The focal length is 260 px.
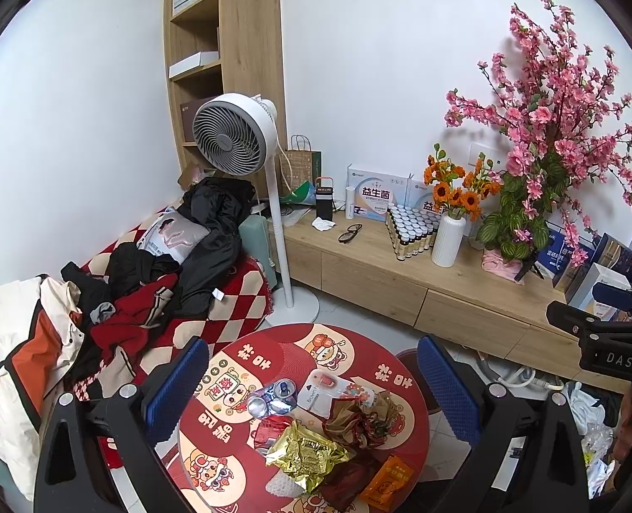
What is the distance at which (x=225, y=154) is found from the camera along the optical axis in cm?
72.3

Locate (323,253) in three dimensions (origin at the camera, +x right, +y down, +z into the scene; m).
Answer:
(0.029, -0.013, 1.024)

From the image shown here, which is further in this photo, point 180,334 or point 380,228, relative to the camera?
point 380,228

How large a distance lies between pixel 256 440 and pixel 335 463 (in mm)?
172

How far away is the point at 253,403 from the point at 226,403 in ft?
0.236

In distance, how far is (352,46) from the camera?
0.834 m

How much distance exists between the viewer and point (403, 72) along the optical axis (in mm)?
810

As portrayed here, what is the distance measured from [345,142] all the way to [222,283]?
83.9 cm

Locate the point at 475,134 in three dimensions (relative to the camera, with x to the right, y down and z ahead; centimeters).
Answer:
(63.8, -49.2, 79.9)

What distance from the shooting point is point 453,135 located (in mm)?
854

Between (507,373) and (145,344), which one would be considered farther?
(507,373)

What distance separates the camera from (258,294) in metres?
1.141

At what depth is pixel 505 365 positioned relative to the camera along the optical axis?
0.929 metres

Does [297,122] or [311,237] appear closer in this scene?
[311,237]

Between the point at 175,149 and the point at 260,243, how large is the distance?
75.0cm

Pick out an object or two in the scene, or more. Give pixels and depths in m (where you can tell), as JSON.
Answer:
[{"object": "white blister card", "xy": [321, 397], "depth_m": 0.530}, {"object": "brown crinkled paper wrapper", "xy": [360, 415], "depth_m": 0.453}, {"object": "round red cartoon-print table", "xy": [245, 361], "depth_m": 0.615}, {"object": "crumpled gold foil wrapper", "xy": [306, 455], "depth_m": 0.366}, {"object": "flat orange sachet", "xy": [388, 482]}]

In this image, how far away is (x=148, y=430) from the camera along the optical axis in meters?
0.054

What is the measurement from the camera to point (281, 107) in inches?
45.48
